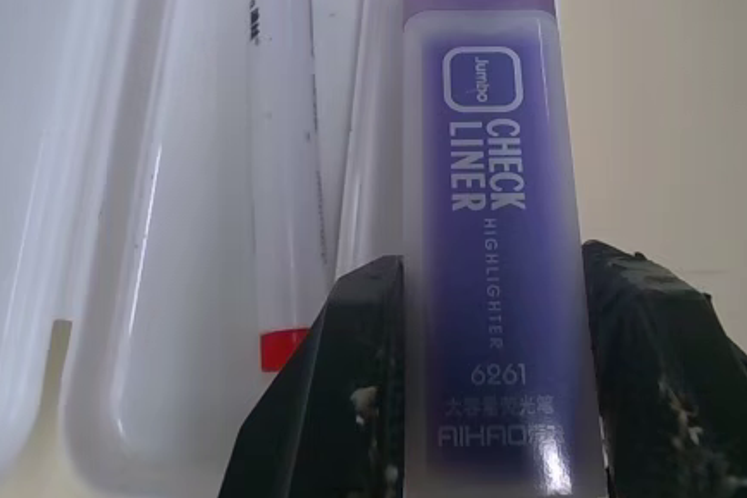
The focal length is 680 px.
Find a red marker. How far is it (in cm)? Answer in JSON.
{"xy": [290, 230], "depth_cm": 13.6}
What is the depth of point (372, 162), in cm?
14.2
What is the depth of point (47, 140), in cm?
14.6
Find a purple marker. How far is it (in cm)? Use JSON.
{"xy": [503, 419], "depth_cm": 8.0}
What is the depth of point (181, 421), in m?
0.14
